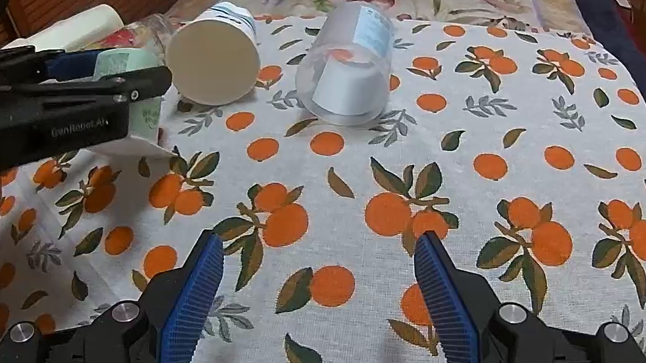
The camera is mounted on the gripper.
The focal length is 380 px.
Sorting detections by x descending, would the paper cup at x=214, y=56 come after or before an object sitting exactly at the image centre?
[A] after
[B] before
A
The paper cup at x=214, y=56 sits toward which compass direction, west or east, if this photo was taken with the camera level and looking north?
[A] west
[B] east
A
